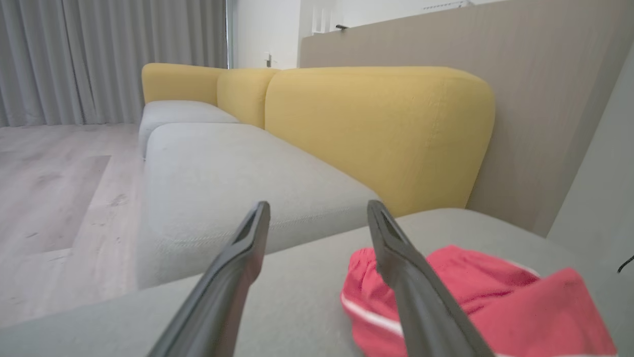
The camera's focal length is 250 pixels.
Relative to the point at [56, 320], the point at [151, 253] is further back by 21.1 cm.
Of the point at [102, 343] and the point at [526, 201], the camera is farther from the point at [526, 201].
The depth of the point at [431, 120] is 61.2 cm.
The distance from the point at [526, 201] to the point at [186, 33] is 346.2 cm.
